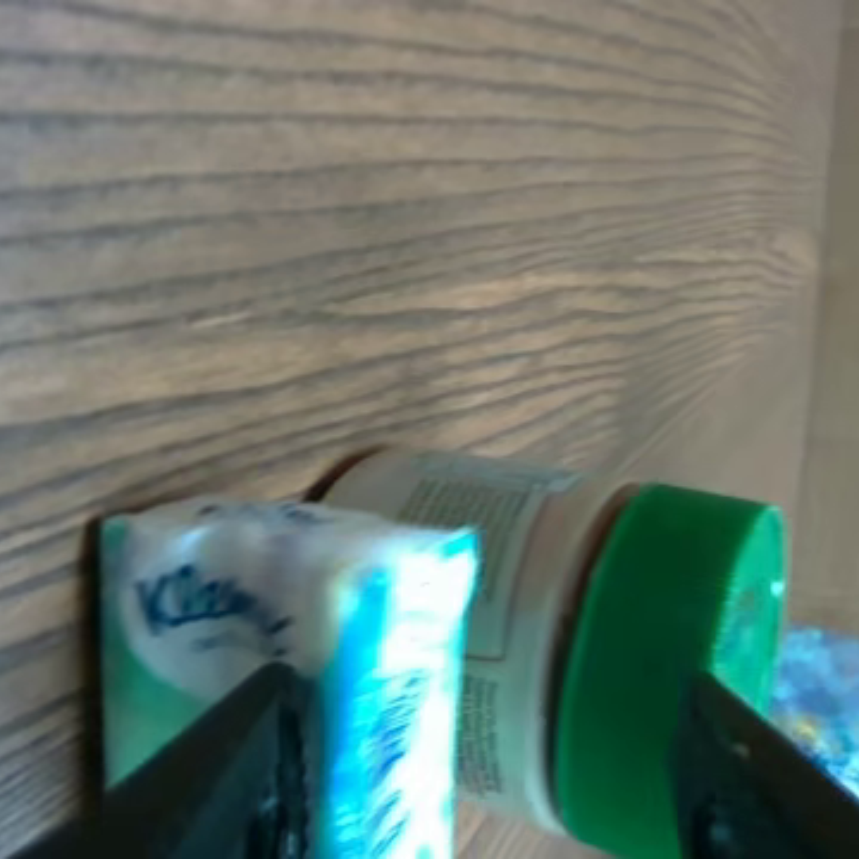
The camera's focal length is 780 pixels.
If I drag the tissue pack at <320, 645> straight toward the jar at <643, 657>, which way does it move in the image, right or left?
right
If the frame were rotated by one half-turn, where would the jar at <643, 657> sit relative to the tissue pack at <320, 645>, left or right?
left
